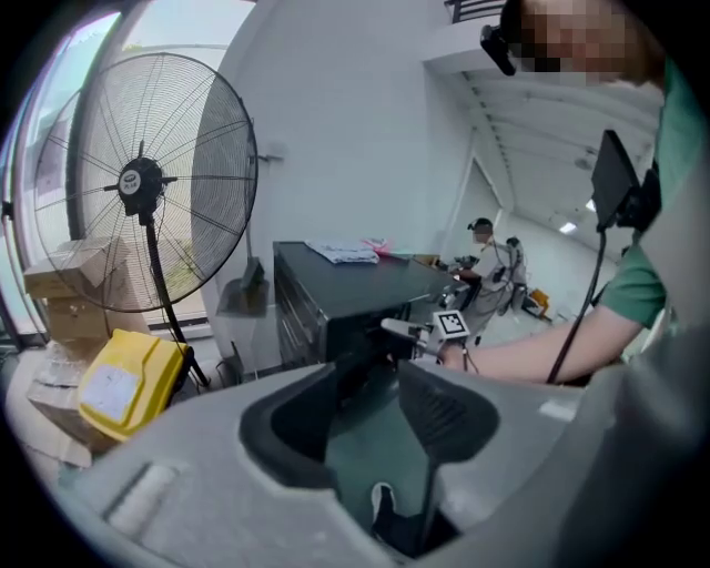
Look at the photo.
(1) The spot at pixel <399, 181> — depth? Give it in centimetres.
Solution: 114.8 centimetres.
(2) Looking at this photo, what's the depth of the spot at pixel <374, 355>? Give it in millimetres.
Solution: 401 millimetres.
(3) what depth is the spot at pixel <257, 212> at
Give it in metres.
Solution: 0.708 metres.
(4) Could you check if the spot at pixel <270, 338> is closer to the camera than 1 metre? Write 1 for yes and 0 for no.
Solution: 1
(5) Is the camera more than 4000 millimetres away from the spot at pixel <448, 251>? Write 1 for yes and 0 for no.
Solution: 0
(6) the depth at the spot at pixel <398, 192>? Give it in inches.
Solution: 47.0 inches.
